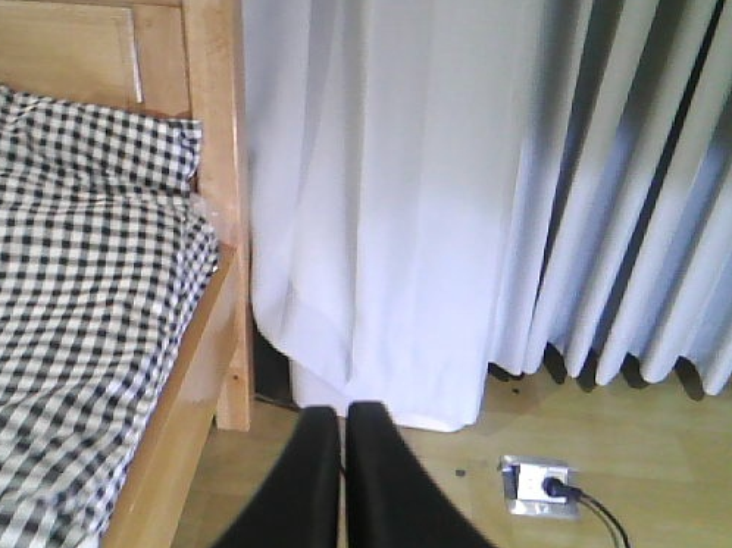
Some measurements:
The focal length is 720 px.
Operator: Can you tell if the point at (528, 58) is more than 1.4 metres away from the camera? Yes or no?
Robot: no
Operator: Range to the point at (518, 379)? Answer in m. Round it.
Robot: About 1.52 metres.
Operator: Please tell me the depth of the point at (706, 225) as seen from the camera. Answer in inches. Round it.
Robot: 50 inches from the camera.
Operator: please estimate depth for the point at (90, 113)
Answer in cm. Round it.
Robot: Close to 98 centimetres.
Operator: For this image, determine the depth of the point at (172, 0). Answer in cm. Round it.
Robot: Depth: 92 centimetres.
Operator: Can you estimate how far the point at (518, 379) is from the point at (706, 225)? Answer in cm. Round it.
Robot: It's about 47 centimetres.
